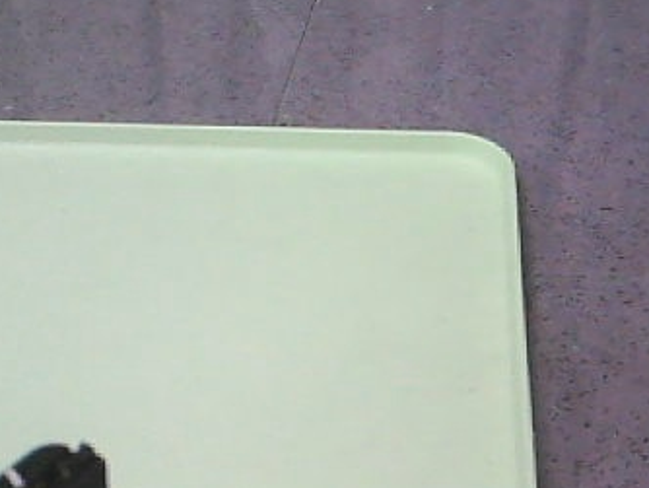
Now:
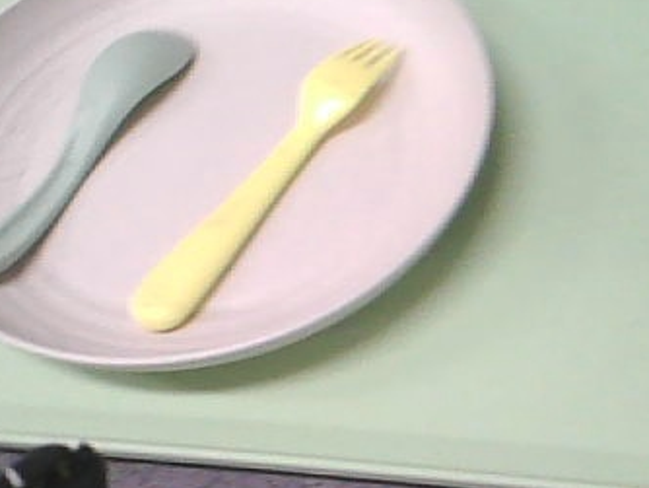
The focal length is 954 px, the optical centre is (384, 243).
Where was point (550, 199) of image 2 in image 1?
[377, 339]
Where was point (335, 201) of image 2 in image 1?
[178, 337]
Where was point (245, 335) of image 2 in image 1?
hidden
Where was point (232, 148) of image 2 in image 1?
[86, 291]
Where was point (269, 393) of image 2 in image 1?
out of view
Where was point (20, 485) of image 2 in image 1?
on the gripper
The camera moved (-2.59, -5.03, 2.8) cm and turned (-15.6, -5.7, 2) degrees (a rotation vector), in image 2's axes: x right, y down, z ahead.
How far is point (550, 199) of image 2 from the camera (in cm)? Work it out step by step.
In image 1: (377, 339)
Lens distortion: small
Without the rotation = (377, 339) rotated by (15.6, 5.7, -2) degrees = (472, 75)
Parallax in y = 75 − 199 = -124 px
Pixels from centre = 75 − 243 = -168 px
Depth = (focal length × move down − pixels from centre × move ahead) / parallax = (954 × (-5.03) − (-168) × 2.8) / (-124) = (-4798.62 − (-470.4)) / (-124) = -4328.22 / (-124) = 34.9 cm
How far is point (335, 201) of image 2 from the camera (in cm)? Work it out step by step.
In image 1: (178, 337)
Lens distortion: small
Without the rotation = (178, 337) rotated by (15.6, 5.7, -2) degrees = (273, 81)
Parallax in y = 81 − 201 = -120 px
Pixels from centre = 81 − 243 = -162 px
Depth = (focal length × move down − pixels from centre × move ahead) / parallax = (954 × (-5.03) − (-162) × 2.8) / (-120) = (-4798.62 − (-453.6)) / (-120) = -4345.02 / (-120) = 36.2 cm
